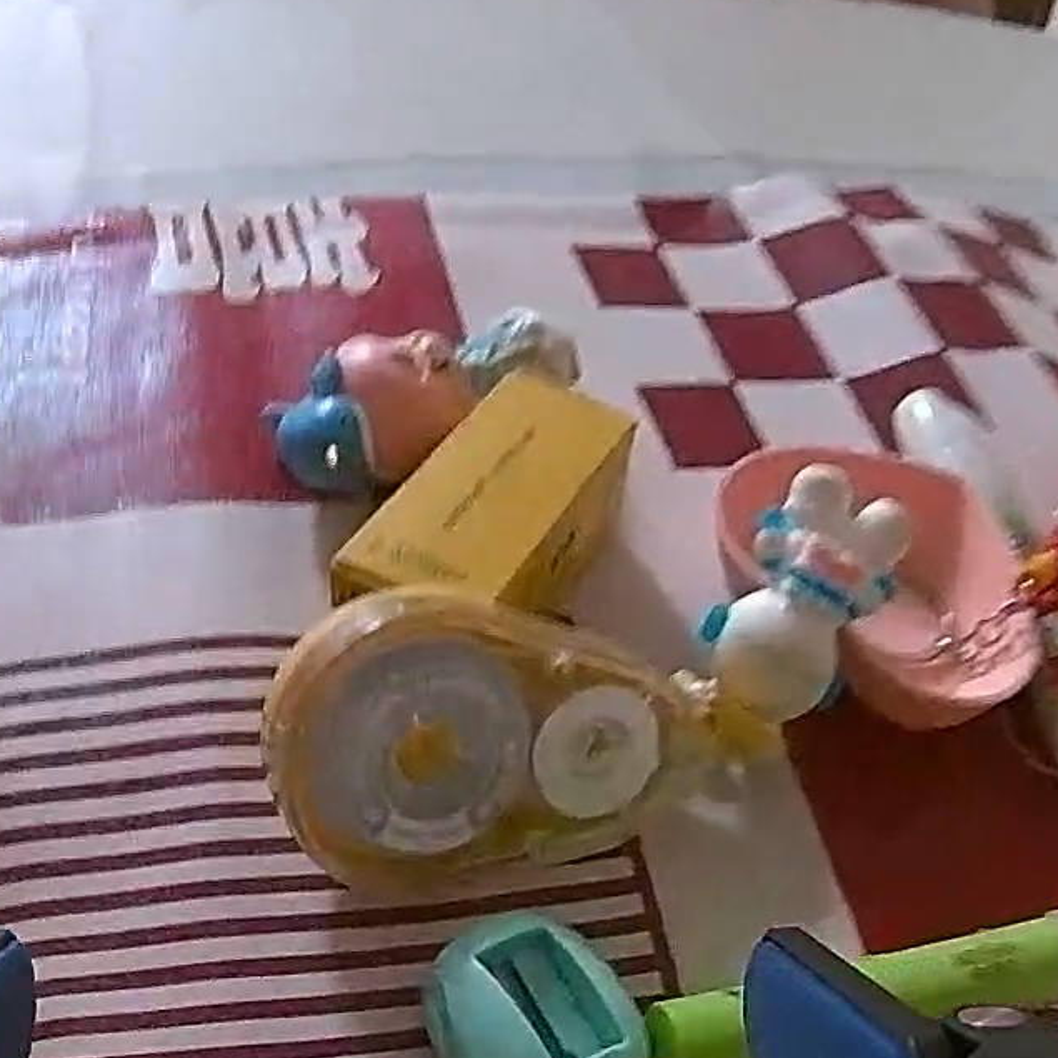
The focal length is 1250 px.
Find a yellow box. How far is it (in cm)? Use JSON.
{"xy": [510, 504], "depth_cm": 22.8}
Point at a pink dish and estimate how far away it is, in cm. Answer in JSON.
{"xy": [955, 578], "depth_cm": 25.0}
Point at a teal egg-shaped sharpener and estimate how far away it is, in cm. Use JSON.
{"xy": [538, 1037], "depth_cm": 17.5}
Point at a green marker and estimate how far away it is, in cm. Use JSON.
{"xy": [1030, 962], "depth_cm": 19.2}
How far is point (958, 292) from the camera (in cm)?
32.9
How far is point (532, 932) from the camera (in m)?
0.188
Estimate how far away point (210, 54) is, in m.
0.418
